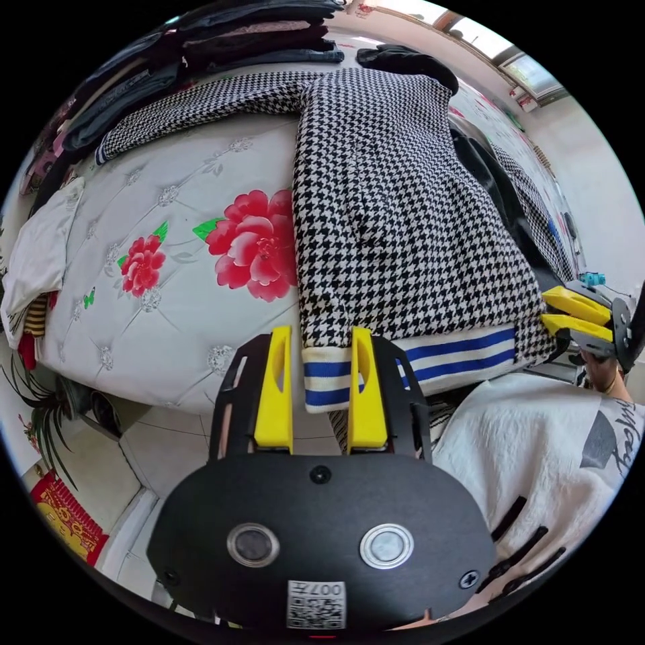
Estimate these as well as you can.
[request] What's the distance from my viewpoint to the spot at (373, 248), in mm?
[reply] About 187 millimeters.
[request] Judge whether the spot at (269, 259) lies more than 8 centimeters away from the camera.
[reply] Yes
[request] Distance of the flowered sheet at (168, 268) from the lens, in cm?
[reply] 18.4 centimeters from the camera.
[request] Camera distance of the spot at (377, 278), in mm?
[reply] I'd say 194 millimeters.
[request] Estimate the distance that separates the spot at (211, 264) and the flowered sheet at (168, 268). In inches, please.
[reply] 2.6 inches
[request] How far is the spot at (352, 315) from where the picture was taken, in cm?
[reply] It's roughly 19.0 centimeters from the lens.
